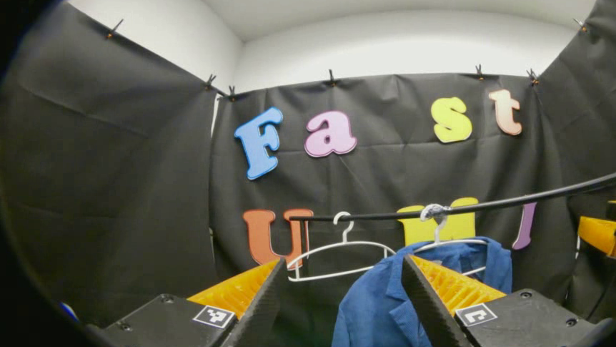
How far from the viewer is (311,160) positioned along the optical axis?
955 mm

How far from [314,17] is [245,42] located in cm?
103.6

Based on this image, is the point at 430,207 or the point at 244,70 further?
the point at 244,70

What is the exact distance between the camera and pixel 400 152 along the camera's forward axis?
86.2 centimetres

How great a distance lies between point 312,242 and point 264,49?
8.027 ft

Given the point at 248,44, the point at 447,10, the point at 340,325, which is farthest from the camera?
the point at 248,44

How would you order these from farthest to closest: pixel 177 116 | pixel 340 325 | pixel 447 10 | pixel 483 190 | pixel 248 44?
pixel 248 44
pixel 447 10
pixel 177 116
pixel 483 190
pixel 340 325

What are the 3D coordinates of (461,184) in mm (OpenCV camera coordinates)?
(589, 57, 741)

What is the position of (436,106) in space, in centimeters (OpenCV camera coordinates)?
(55.4, -33.0, 84.4)

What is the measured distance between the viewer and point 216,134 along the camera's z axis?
1.099 m

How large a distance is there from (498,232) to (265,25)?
3.045m

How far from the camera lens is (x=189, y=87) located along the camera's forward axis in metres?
1.022

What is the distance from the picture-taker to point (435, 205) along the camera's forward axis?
39.1 centimetres

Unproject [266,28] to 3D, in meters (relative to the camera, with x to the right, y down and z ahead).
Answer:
(-0.597, -1.965, 2.227)

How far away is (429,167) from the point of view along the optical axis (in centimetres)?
80.3

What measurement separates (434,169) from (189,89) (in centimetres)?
125.4

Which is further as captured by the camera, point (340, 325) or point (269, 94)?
point (269, 94)

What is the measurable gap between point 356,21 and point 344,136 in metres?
1.915

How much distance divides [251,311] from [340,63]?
2065 millimetres

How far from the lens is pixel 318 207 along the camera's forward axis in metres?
0.902

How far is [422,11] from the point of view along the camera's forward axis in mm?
1562

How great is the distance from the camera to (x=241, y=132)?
1.076 metres

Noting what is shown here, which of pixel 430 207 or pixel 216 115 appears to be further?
pixel 216 115
